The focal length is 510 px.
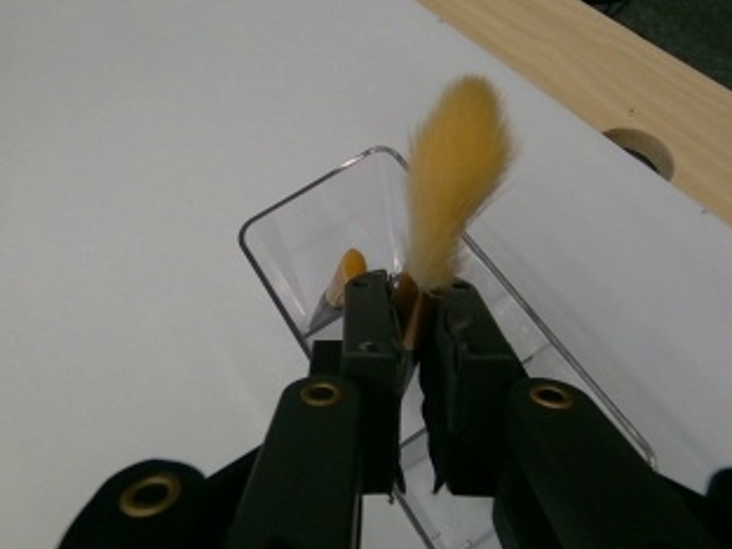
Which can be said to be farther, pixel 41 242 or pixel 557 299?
pixel 41 242

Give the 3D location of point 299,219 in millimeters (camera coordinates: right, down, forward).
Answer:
(-23, -19, 175)

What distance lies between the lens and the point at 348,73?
33.0cm

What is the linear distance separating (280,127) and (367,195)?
0.160 meters

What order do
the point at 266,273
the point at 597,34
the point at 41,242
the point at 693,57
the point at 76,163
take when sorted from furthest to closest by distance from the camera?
the point at 693,57 > the point at 597,34 > the point at 76,163 > the point at 41,242 > the point at 266,273

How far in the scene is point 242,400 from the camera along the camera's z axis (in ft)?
0.818

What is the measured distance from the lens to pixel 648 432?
0.226 metres

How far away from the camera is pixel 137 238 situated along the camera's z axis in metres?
0.297

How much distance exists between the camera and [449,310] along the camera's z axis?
88 millimetres

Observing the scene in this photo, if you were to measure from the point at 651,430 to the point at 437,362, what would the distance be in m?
0.187

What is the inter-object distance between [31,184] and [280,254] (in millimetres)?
247

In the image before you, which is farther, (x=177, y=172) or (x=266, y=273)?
(x=177, y=172)

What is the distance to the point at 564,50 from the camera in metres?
0.349

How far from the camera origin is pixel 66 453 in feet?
0.814

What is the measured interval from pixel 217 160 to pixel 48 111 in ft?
0.469

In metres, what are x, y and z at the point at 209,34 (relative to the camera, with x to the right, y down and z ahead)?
(-0.112, -0.173, 0.363)

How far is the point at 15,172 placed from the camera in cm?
33.0
